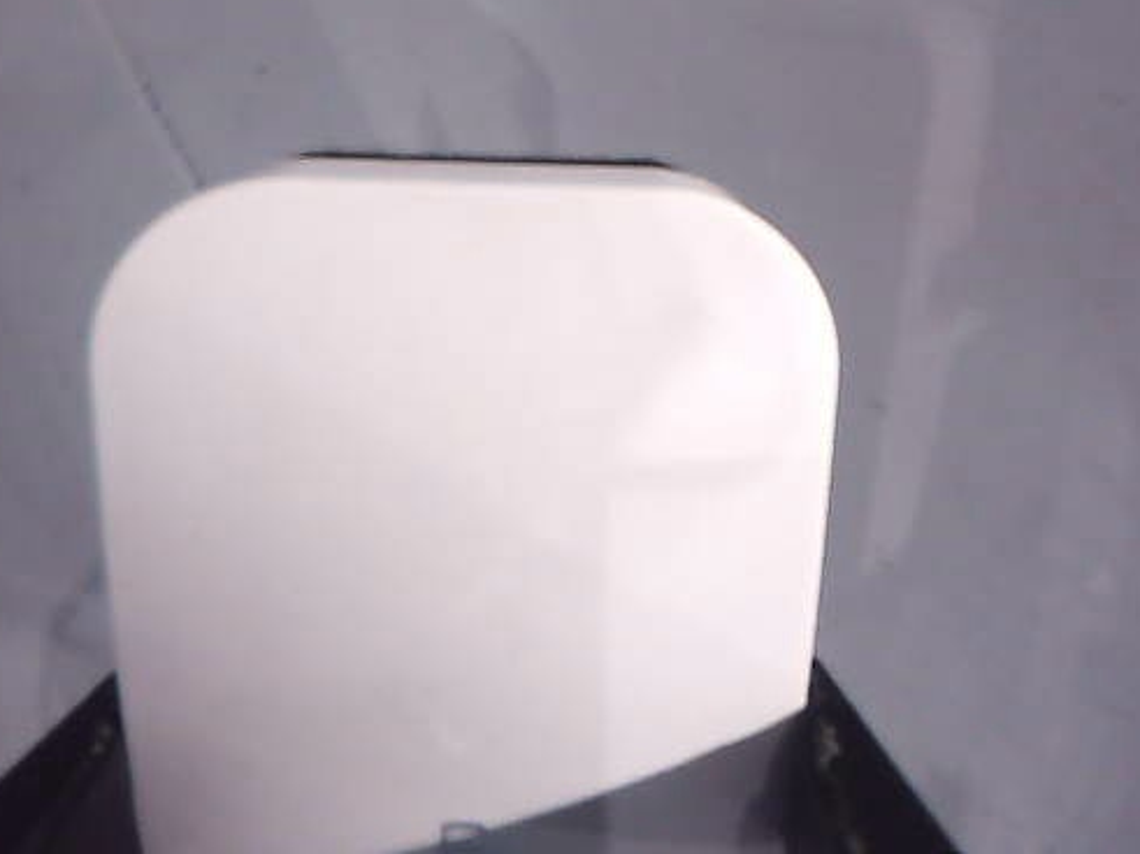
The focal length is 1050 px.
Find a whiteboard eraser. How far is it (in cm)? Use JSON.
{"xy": [470, 509], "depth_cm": 8.8}
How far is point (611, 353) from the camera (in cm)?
8.7
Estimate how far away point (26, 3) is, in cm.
17.4
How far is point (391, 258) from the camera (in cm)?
8.5
